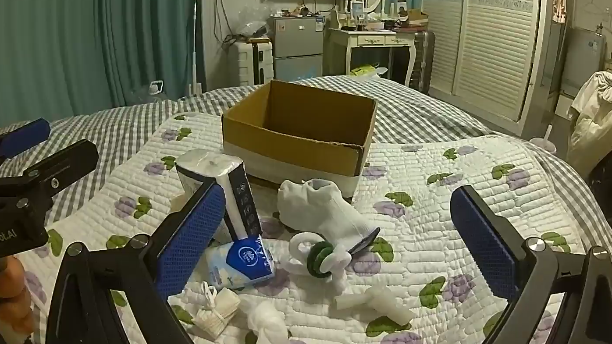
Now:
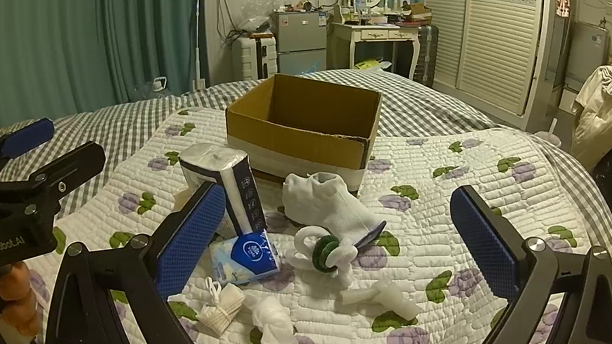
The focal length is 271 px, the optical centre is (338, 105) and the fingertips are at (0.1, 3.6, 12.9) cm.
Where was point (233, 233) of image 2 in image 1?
[228, 238]
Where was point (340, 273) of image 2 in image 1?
[334, 278]
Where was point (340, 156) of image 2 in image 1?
[335, 163]
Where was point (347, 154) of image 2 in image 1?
[342, 161]
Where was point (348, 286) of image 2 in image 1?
[342, 291]
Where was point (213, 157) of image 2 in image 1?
[209, 163]
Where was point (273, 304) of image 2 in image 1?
[268, 308]
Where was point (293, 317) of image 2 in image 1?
[287, 322]
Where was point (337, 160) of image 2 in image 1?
[332, 167]
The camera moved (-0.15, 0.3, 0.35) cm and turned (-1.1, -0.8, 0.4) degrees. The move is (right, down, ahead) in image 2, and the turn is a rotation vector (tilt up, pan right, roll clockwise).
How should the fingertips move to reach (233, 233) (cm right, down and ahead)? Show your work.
In image 1: (228, 238)
Lens distortion: too large to triangulate
Estimated depth ≈ 27.4 cm
Right of the camera ≈ -12.3 cm
Down from the camera ≈ 14.9 cm
Offset = (right, down, depth) - fingertips = (-12.3, 14.9, 27.4) - (0.1, 3.6, 12.9) = (-12.4, 11.3, 14.5) cm
Is that point where the fingertips would close? no
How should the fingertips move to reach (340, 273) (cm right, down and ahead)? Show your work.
In image 1: (334, 278)
Lens distortion: too large to triangulate
Estimated depth ≈ 24.1 cm
Right of the camera ≈ 0.2 cm
Down from the camera ≈ 17.3 cm
Offset = (right, down, depth) - fingertips = (0.2, 17.3, 24.1) - (0.1, 3.6, 12.9) = (0.1, 13.7, 11.2) cm
Is that point where the fingertips would close? no
